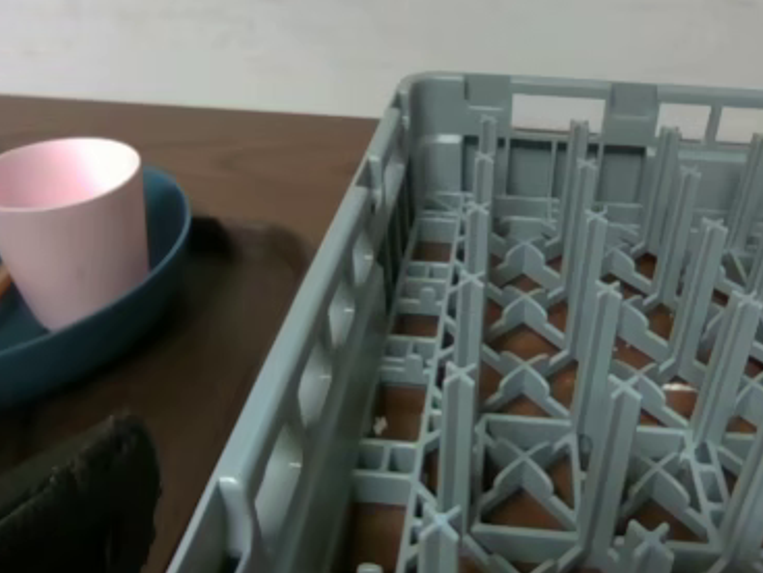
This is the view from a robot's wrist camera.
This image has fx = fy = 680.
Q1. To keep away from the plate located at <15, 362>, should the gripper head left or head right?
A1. right

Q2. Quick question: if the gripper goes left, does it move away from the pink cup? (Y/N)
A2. N.

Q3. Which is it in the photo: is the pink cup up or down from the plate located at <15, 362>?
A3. up

